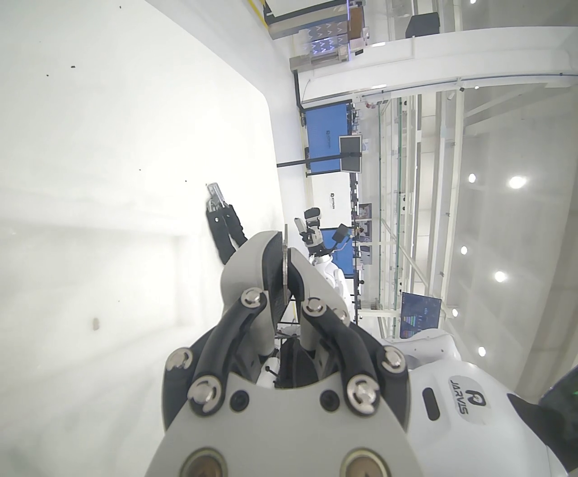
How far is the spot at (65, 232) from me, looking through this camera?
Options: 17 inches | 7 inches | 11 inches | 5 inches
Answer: 7 inches
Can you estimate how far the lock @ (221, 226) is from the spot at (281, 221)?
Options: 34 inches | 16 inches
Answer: 16 inches
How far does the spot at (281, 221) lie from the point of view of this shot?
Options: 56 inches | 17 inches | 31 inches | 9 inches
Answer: 31 inches
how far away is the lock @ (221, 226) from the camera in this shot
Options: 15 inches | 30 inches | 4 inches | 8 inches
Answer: 15 inches
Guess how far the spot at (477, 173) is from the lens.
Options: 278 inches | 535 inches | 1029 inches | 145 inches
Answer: 145 inches
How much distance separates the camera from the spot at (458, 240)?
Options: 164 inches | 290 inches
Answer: 164 inches
